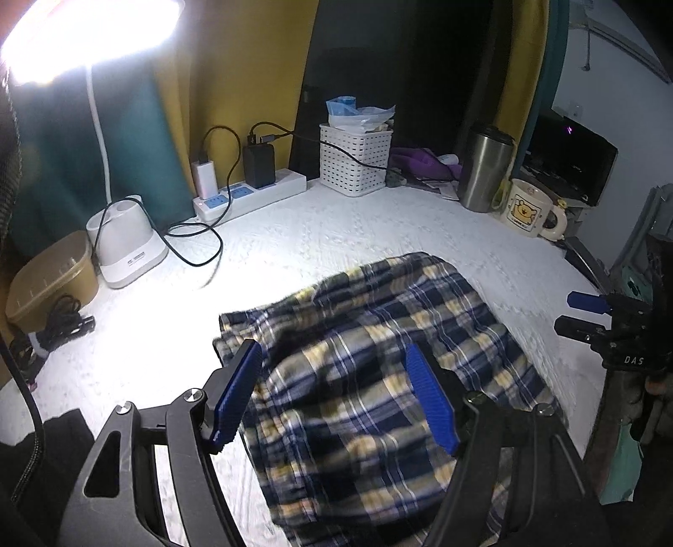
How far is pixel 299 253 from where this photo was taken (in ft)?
1.018

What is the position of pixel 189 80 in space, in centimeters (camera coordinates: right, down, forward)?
(-19.1, -26.1, 22.7)

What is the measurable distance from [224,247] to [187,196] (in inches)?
4.59

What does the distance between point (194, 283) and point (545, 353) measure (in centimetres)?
41.1

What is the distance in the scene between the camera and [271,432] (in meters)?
0.120

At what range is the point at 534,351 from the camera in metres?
0.218

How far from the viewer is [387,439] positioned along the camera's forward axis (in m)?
0.124

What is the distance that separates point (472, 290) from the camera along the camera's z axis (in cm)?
23.6

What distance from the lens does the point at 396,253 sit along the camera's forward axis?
0.322 m

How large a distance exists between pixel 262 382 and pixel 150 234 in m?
0.294

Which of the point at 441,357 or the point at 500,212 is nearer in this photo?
the point at 441,357

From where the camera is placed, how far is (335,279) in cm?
19.2

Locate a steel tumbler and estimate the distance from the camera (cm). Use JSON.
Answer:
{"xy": [484, 173], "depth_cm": 37.2}

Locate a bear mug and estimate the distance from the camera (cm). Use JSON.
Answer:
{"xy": [530, 211], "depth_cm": 35.2}

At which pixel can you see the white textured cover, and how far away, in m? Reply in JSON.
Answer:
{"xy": [316, 240], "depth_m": 0.329}

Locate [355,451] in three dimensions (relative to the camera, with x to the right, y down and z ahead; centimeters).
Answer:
(1.2, 9.7, 12.1)

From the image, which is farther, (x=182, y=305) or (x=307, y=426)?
(x=182, y=305)

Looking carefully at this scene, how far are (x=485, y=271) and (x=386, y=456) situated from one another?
0.278 m

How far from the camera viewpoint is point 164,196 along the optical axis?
0.294 meters

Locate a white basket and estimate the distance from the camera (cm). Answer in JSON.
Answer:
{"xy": [356, 158], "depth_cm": 37.4}

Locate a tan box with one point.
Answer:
(51, 278)

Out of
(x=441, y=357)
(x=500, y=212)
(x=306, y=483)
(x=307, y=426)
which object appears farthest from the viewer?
(x=500, y=212)
